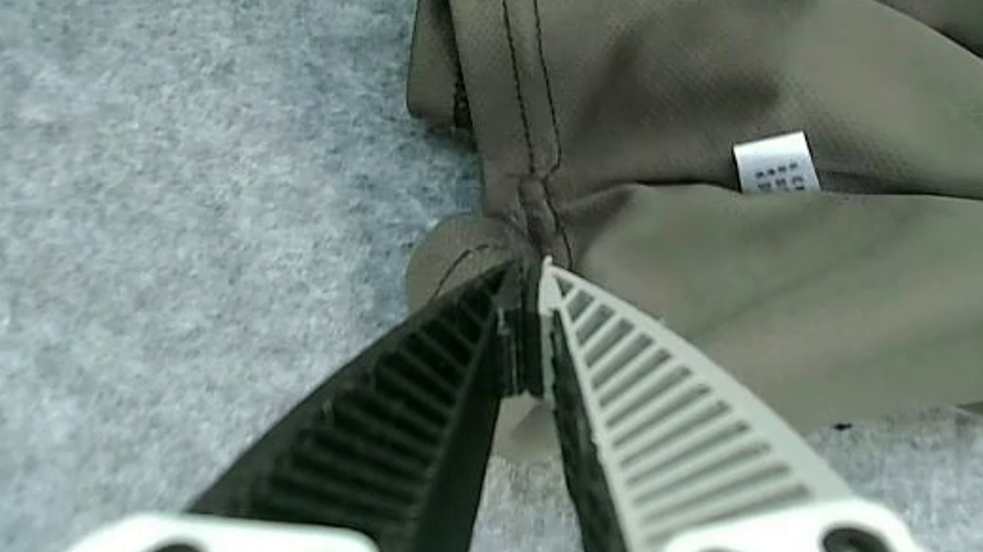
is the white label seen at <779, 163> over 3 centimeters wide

no

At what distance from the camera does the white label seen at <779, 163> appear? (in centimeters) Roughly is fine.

20 centimeters

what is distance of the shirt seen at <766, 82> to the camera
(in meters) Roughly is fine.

0.20 meters

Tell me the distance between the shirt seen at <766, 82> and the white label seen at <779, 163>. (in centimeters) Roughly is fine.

2 centimeters

